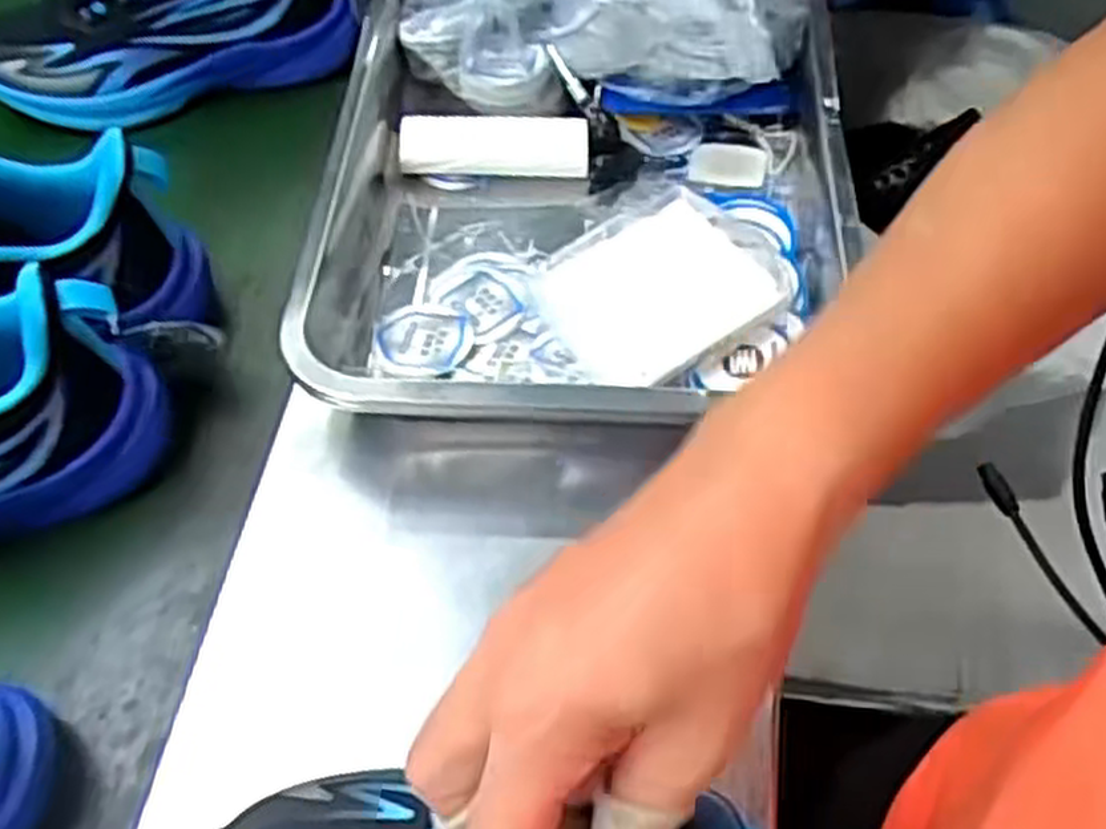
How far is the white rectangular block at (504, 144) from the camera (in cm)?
57.9
